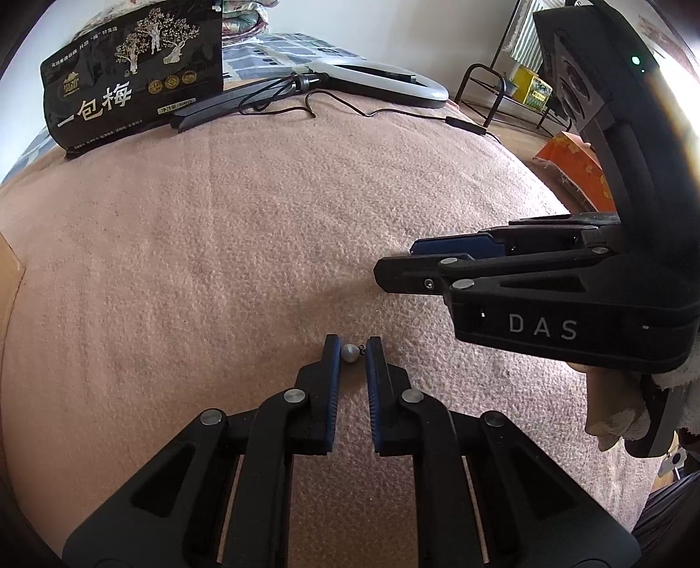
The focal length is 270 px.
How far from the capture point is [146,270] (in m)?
0.124

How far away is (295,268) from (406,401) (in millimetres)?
94

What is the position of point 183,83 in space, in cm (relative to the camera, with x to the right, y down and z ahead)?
(-17.9, -20.5, 19.0)

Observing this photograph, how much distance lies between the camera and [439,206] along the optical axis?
0.201 meters

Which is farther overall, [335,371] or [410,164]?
[410,164]

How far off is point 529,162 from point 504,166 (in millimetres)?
1373

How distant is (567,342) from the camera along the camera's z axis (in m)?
0.049

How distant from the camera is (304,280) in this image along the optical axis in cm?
14.2

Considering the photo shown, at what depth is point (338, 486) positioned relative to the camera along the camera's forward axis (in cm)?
8.7

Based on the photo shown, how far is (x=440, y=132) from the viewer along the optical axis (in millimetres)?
303

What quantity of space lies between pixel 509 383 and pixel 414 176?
0.593 feet

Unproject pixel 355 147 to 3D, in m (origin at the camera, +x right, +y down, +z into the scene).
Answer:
(0.004, -0.120, 0.233)

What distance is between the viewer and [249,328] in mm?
121

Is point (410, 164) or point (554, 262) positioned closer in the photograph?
point (554, 262)

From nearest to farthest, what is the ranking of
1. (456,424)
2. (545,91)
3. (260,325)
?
(456,424) < (260,325) < (545,91)

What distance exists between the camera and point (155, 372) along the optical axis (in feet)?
0.317

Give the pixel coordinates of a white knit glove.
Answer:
(674, 380)

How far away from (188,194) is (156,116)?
16.5 centimetres
